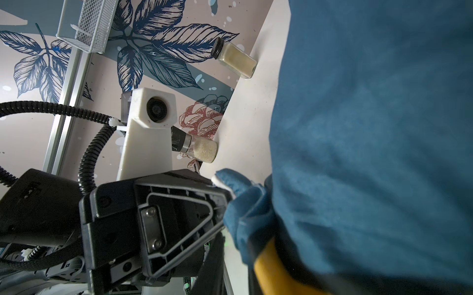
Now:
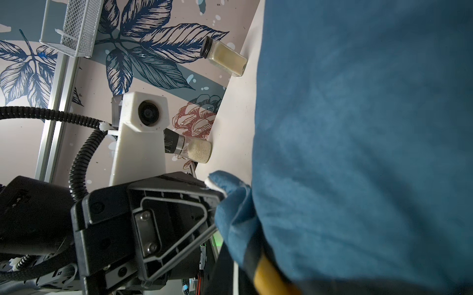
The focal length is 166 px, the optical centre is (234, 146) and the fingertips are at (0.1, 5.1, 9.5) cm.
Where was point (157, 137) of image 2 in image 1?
[165, 134]
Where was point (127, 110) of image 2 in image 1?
[136, 106]
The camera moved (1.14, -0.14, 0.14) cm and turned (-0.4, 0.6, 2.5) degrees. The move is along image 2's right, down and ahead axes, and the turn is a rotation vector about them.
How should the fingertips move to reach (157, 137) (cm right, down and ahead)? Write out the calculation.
Match in image 1: (165, 134)
Lens distortion: small
Without the rotation = (165, 134) rotated by (0.4, -0.6, -2.5) degrees = (162, 136)
Parallax in x = 162 - 157 = 5 px, too small to triangulate
Depth by eye ≈ 15.2 cm
Right of the camera = (x - centre x) × depth / focal length = (157 - 234) × 15.2 / 166 = -7.1 cm
Down from the camera = (y - centre y) × depth / focal length = (137 - 146) × 15.2 / 166 = -0.8 cm
Offset = (right, down, depth) - fingertips = (-7.1, -0.8, 15.2) - (0.1, 5.1, 9.5) = (-7.2, -5.9, 5.7) cm
Would the fingertips close on that exact spot? no
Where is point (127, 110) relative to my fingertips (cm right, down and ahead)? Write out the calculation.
Match in image 1: (136, 106)
Lens distortion: small
Without the rotation = (136, 106) rotated by (0.4, -0.6, -2.5) degrees = (132, 109)
Parallax in x = 132 - 127 = 5 px, too small to triangulate
Depth by eye ≈ 13.0 cm
Right of the camera ≈ -8.4 cm
Down from the camera ≈ -2.6 cm
Offset = (right, down, depth) - fingertips = (-8.4, -2.6, 13.0) - (0.1, 5.1, 9.5) = (-8.5, -7.7, 3.5) cm
Would the fingertips close on that exact spot? no
